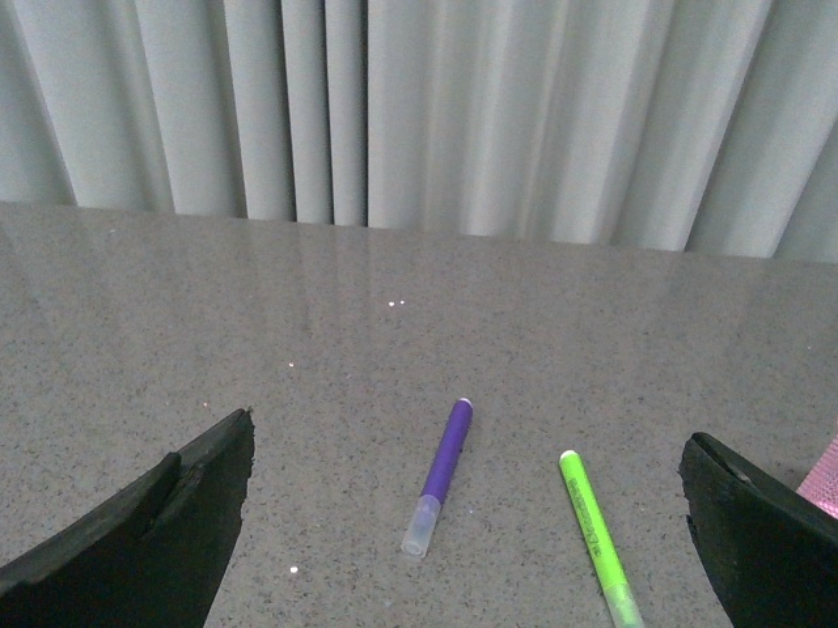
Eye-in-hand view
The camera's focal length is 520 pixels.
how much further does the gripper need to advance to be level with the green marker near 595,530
14 centimetres
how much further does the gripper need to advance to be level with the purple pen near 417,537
14 centimetres
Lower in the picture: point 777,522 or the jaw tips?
point 777,522
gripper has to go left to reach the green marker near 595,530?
nope
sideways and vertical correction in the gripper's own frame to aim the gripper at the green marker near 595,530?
10 centimetres right; 20 centimetres down
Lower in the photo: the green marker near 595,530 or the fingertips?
the green marker near 595,530
